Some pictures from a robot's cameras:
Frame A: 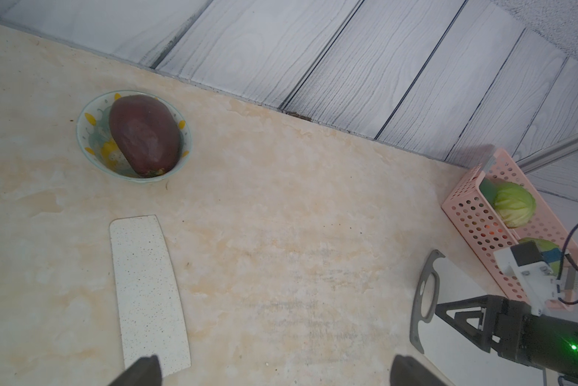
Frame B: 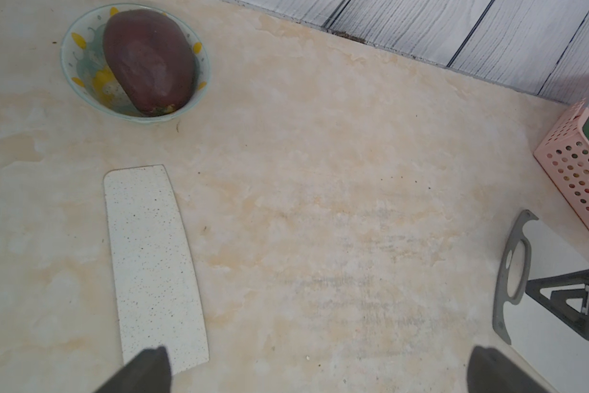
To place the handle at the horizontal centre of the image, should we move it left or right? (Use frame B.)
Left.
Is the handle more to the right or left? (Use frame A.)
Right.
